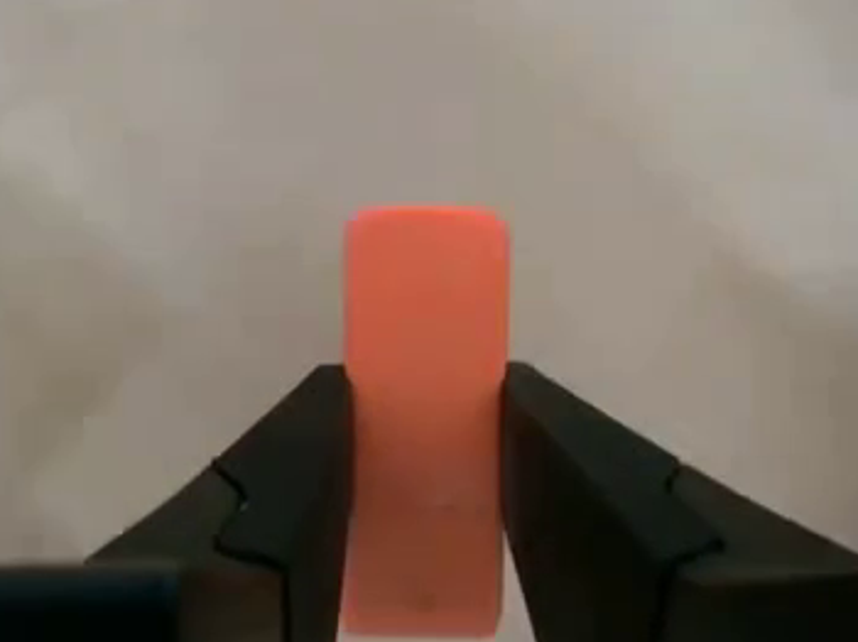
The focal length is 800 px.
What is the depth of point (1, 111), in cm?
14.8
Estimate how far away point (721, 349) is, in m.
0.17
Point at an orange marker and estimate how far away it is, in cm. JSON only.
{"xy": [425, 253], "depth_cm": 9.8}
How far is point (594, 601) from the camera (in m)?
0.07
